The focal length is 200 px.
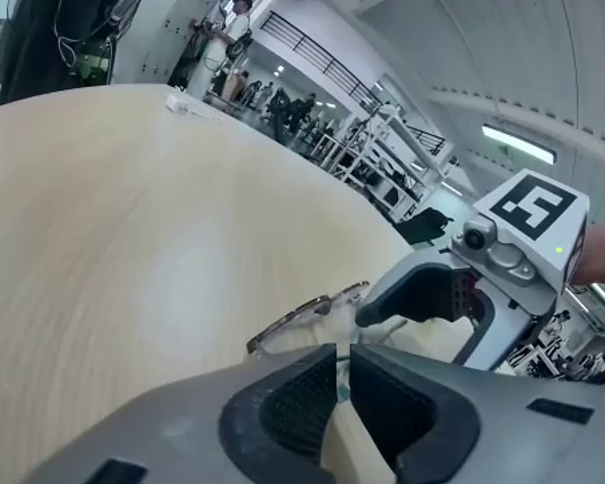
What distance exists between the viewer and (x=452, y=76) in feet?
6.762

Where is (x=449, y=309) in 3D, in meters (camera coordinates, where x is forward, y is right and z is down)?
(0.175, 0.155, 0.074)

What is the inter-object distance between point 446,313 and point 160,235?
28.2cm

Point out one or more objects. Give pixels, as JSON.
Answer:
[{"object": "lenses", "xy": [306, 313]}]

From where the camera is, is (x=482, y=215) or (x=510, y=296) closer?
(x=510, y=296)

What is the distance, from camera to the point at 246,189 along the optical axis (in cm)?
29.9

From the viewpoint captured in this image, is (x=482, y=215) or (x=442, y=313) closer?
(x=482, y=215)

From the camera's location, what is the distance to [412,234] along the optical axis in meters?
1.594

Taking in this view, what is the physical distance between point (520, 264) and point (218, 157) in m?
0.415

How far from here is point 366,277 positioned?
29.5 cm

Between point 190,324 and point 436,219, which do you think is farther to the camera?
point 436,219

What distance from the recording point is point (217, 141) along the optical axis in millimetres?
394

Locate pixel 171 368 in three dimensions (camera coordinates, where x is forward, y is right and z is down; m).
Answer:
(0.088, -0.069, 0.063)

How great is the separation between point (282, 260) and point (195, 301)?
10.3 centimetres

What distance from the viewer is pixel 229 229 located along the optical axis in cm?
20.5

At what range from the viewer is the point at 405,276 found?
0.173 meters

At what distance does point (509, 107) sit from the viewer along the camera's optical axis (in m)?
1.531

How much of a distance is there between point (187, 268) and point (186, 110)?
454 millimetres
